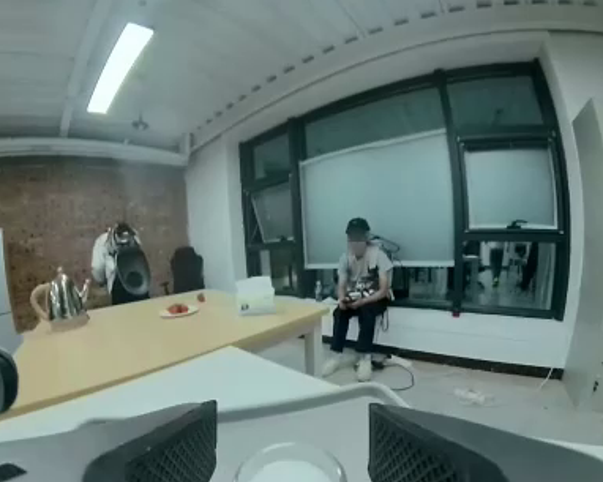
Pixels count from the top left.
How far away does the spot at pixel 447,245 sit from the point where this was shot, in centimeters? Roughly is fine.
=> I'd estimate 192 cm.
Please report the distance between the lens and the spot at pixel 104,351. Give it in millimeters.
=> It's 456 mm away.
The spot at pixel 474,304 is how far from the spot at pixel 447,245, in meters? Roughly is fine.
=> About 0.56 m apart.
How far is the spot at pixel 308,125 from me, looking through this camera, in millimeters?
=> Maybe 2828 mm.
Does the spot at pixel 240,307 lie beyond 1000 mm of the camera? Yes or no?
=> No.
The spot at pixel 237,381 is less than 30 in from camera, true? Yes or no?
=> Yes.
